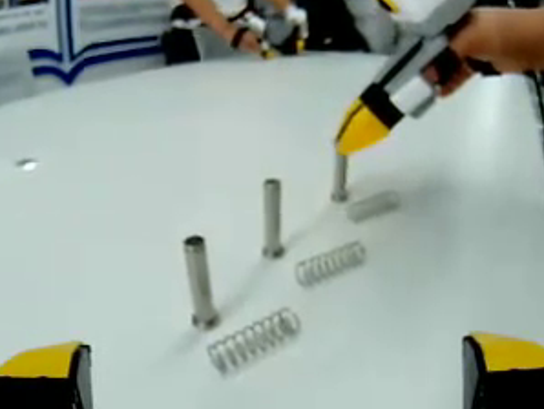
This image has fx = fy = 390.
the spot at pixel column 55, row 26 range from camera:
192 cm
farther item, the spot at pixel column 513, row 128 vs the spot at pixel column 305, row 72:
The spot at pixel column 305, row 72
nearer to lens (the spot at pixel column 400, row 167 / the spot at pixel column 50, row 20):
The spot at pixel column 400, row 167
